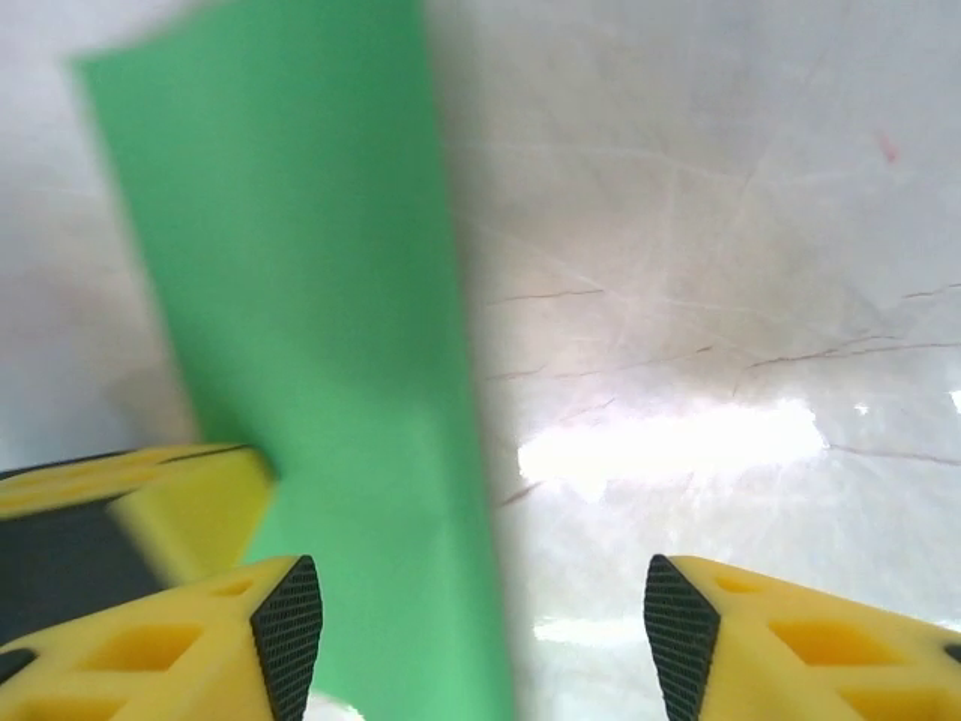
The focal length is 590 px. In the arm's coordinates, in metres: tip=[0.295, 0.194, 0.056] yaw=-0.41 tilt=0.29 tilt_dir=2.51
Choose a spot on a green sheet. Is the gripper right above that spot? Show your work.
Green sheet: at (268, 131)
Spot straight below the gripper: (536, 444)
Offset right in the picture ≈ -0.056 m
Offset up in the picture ≈ 0.066 m
Picture right, in the arm's axes = (cos(yaw), sin(yaw)) = (cos(-0.41), sin(-0.41)) = (0.917, -0.399)
Picture up, in the arm's axes = (-sin(yaw), cos(yaw)) = (0.399, 0.917)
Move = offset right · picture right + offset up · picture up = -0.056 · (0.917, -0.399) + 0.066 · (0.399, 0.917) = (-0.025, 0.083) m
New position = tip + move = (0.295, 0.194) + (-0.025, 0.083) = (0.270, 0.277) m
Length of the move = √((-0.025)² + 0.083²) = 0.087 m
Lined up (within 0.02 m)? 0.087 ≥ 0.02, so no
